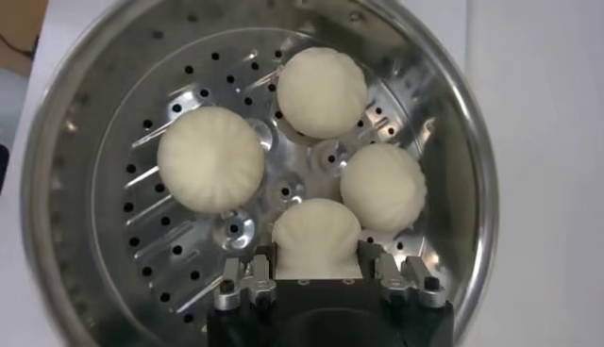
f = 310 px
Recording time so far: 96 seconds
Which is closer to the camera if you compare the surface at column 40, row 229 and the surface at column 200, row 305?

surface at column 40, row 229

Which is at a greater distance from the camera, the spot at column 142, row 236 or the surface at column 39, row 177?

spot at column 142, row 236

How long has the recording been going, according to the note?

96 seconds

What's the distance to the surface at column 130, row 123 from the camera position in m? Number only.

0.230

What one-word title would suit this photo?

Buns

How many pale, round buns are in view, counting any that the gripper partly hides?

Four buns

Please identify which of the surface at column 544, row 148 and the surface at column 206, row 124 is nearest the camera.

surface at column 206, row 124

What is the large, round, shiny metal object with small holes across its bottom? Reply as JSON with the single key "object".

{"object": "steamer pot"}

